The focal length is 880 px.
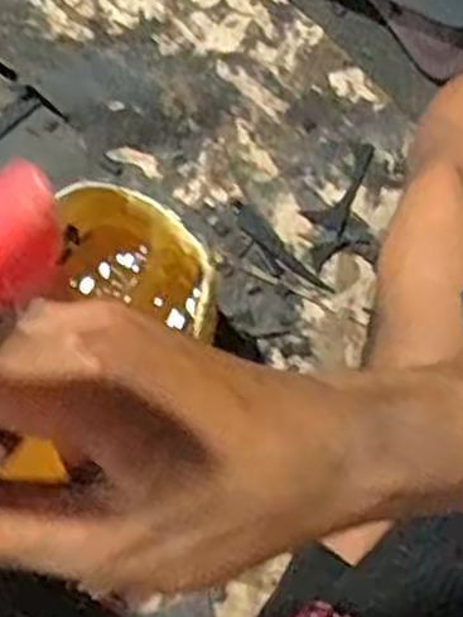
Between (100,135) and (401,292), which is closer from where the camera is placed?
(401,292)

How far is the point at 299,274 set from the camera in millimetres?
618

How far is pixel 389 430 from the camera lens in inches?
10.18

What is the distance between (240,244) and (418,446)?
1.240ft

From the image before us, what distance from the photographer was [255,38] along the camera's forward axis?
654 mm

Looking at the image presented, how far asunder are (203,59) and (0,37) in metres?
0.155

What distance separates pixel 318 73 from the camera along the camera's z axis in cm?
64.5

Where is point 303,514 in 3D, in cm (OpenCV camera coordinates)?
(2.0, 5.6, 24.9)

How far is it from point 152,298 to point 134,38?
0.727 feet

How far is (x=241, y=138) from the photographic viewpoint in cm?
64.6

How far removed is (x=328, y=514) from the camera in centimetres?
25.1

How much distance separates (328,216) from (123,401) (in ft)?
1.388

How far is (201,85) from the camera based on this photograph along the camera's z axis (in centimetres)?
64.7

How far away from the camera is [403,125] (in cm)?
64.0

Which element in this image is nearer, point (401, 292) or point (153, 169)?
point (401, 292)

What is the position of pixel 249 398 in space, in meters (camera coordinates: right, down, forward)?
(0.005, 0.025, 0.249)

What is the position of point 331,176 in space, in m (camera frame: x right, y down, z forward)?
(0.073, -0.098, 0.637)

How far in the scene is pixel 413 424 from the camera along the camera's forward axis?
26.1cm

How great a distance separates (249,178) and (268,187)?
16mm
